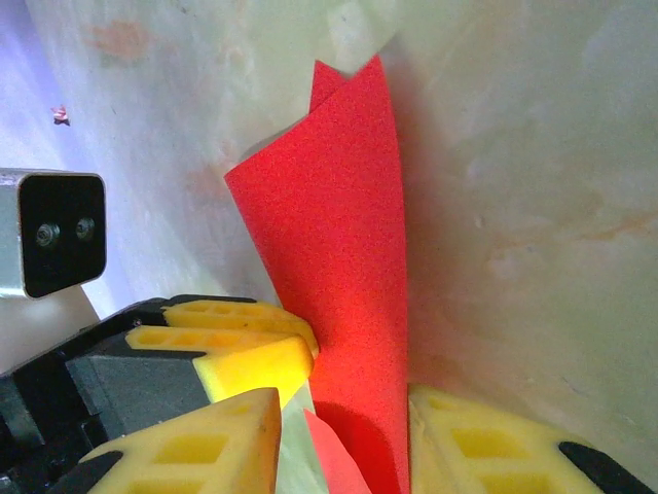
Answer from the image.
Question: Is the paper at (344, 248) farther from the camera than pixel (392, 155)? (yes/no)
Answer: Yes.

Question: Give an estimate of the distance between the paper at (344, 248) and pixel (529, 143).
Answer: 61 mm.

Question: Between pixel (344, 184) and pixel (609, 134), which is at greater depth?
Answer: Pixel (344, 184).

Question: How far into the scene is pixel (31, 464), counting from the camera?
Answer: 116 mm.

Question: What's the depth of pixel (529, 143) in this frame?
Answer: 71 mm.

